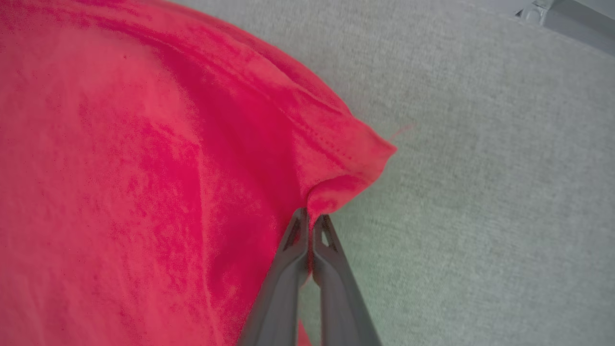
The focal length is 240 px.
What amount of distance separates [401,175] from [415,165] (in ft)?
0.033

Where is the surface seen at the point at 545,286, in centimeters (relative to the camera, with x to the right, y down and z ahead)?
(14.7, 6.9, 13.9)

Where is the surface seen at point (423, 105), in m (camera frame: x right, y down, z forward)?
(0.065, -0.038, 0.134)

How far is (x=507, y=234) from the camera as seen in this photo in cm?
13.7

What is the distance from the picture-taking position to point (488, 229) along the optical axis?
13.6 cm

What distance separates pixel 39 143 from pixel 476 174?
0.785 feet

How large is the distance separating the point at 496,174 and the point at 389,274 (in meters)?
0.084

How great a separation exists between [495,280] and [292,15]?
197 mm

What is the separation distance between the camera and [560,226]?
5.44 inches

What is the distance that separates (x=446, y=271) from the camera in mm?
137

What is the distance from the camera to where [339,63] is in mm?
133

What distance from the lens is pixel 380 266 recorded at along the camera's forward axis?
0.443 ft

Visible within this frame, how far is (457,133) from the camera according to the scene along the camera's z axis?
13.5cm

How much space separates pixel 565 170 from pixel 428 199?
0.086 meters

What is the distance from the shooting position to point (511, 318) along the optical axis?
0.456 ft

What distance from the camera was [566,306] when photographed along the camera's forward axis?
14.0cm

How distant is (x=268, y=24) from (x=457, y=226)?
0.160 meters

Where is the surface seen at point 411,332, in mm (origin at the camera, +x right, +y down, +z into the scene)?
(61, 94, 138)
